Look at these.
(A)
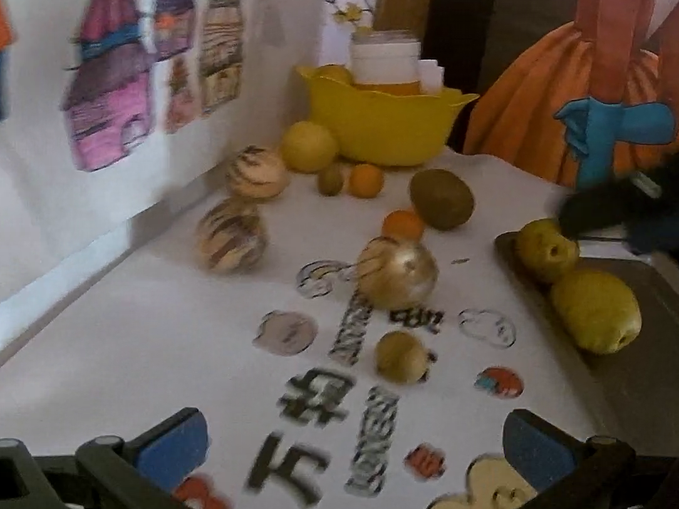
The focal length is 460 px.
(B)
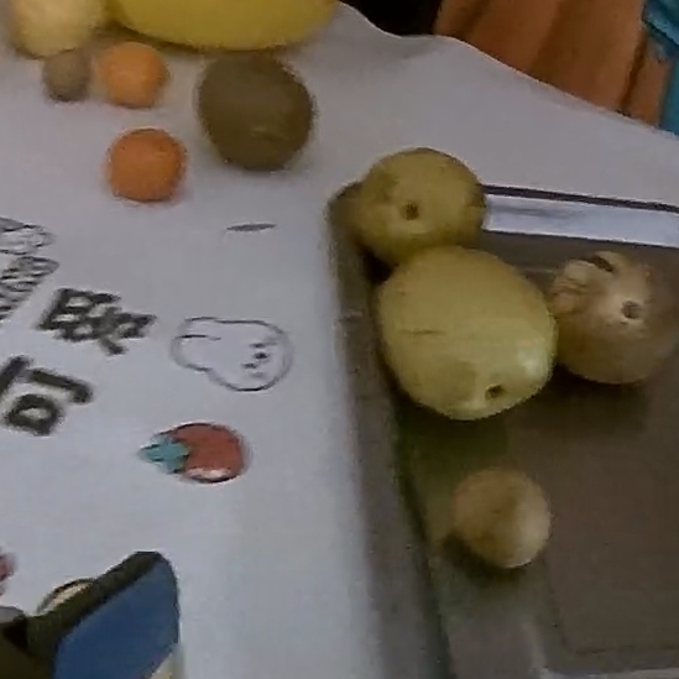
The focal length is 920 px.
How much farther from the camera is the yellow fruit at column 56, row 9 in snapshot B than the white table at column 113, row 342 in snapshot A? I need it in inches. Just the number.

8.7

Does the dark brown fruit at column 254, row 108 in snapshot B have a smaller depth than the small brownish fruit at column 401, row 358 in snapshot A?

No

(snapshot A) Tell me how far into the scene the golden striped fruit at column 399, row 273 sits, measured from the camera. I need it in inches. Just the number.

10.9

